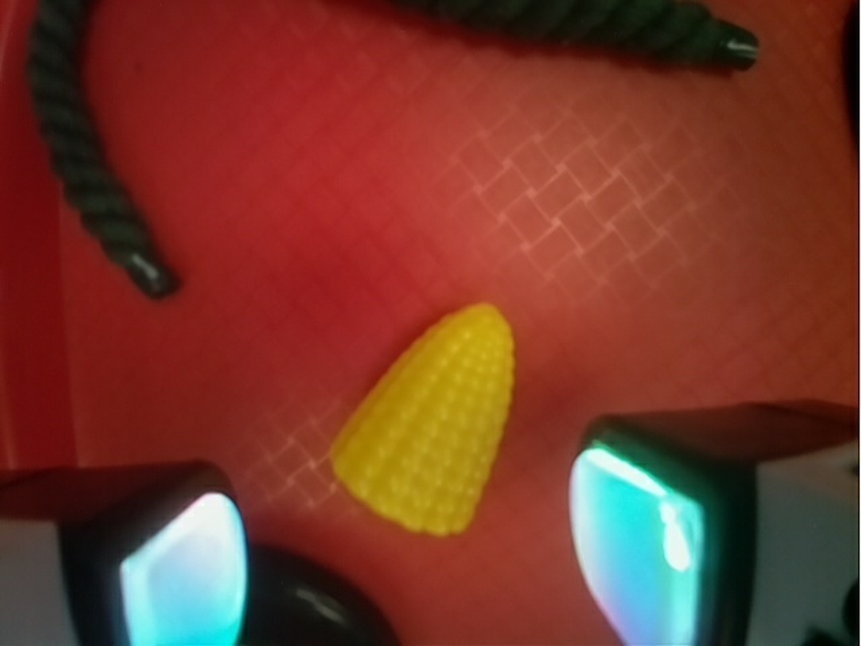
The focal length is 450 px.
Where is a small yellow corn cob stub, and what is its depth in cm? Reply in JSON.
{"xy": [431, 420], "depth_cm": 7.9}
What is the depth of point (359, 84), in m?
0.095
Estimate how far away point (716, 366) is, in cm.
9.9
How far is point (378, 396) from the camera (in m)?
0.085
